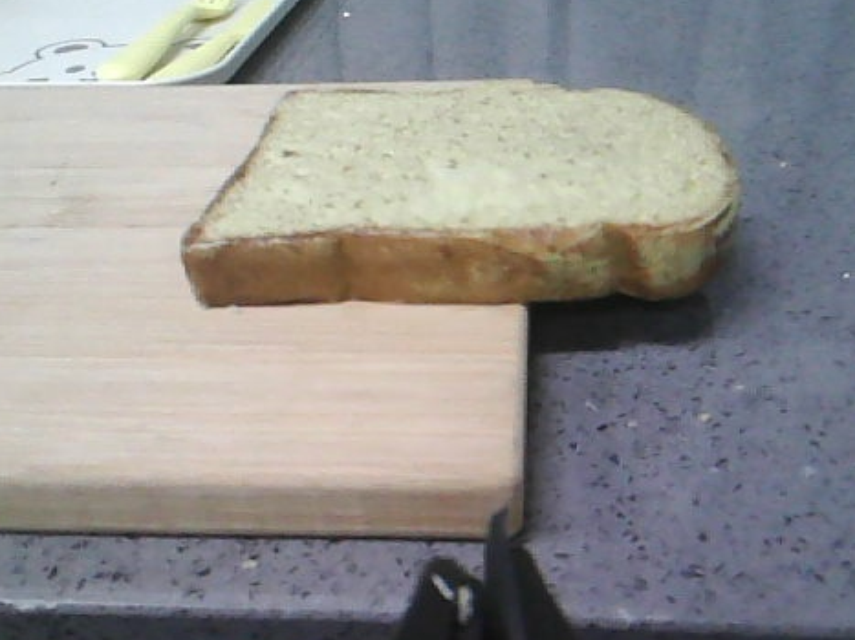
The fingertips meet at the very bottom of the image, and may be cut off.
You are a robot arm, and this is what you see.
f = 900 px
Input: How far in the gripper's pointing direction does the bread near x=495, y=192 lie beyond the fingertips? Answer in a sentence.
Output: In the gripper's forward direction, the gap from the tips to the bread near x=495, y=192 measures 14.9 cm.
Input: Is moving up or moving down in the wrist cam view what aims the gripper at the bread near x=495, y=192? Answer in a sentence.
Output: In the wrist camera frame, the gripper points at the bread near x=495, y=192 by going up.
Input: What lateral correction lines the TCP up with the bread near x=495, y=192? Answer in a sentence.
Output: Measured left/right from the fingertips, the bread near x=495, y=192 sits 0.5 cm to the right.
